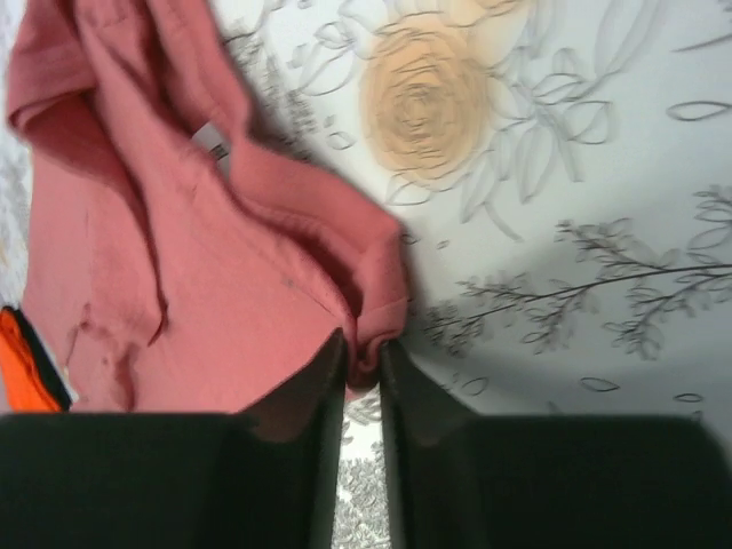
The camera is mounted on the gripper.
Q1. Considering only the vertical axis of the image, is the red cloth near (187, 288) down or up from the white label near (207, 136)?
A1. down

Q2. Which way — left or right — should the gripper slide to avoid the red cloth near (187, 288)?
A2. right

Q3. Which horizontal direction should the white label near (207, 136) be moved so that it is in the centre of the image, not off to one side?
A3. right

